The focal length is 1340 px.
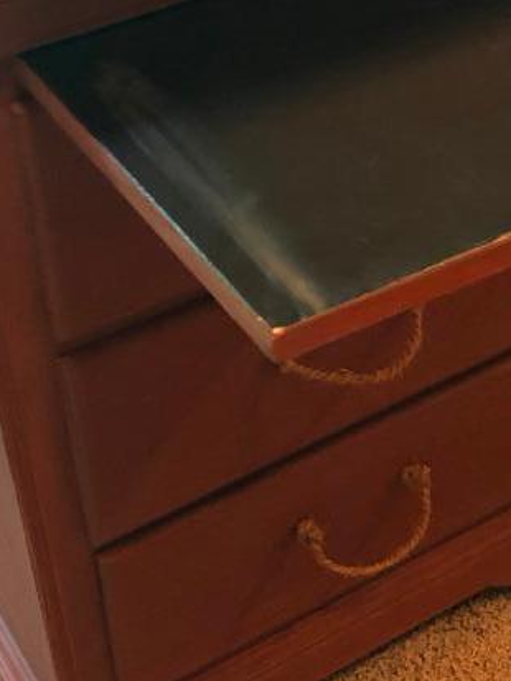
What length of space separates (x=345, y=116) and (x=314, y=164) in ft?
0.14

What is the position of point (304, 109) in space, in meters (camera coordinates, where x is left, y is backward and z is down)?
(-0.02, -0.61, -0.11)

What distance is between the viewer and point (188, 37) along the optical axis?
2.14ft

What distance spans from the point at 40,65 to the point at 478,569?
602mm

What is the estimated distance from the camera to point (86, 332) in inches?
29.8

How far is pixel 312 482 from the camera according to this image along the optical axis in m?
0.92

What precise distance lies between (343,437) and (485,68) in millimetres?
354

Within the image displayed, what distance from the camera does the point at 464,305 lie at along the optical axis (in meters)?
0.91

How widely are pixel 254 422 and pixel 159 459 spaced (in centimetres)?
7

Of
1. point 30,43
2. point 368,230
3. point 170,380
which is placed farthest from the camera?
point 170,380

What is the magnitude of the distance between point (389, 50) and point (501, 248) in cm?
16

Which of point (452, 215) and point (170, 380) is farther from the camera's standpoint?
point (170, 380)

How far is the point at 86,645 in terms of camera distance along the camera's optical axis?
0.89 meters

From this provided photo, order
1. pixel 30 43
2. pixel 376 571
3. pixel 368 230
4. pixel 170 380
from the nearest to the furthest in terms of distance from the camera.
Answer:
pixel 368 230
pixel 30 43
pixel 170 380
pixel 376 571

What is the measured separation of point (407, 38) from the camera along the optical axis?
654mm

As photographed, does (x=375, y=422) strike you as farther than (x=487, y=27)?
Yes

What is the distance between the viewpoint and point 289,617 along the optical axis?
99 cm

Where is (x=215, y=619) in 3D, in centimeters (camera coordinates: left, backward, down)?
(3, -94, 19)

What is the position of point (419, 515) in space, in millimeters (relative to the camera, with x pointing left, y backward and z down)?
(-123, -1009, 131)

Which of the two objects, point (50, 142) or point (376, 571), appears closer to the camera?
point (50, 142)

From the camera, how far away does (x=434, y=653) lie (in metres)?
1.07

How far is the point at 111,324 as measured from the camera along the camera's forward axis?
30.0 inches

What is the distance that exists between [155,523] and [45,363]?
0.16 meters
